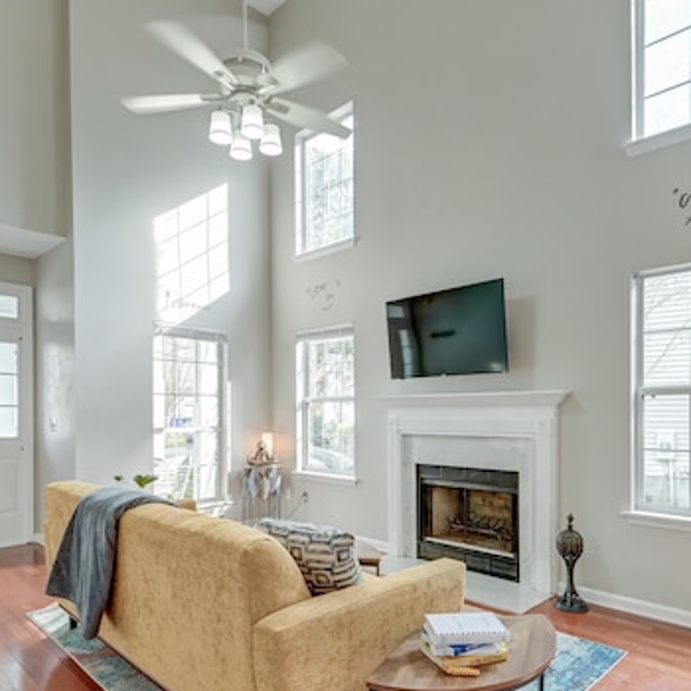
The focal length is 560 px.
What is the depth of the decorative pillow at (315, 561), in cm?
206.4
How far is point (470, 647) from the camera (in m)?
1.842
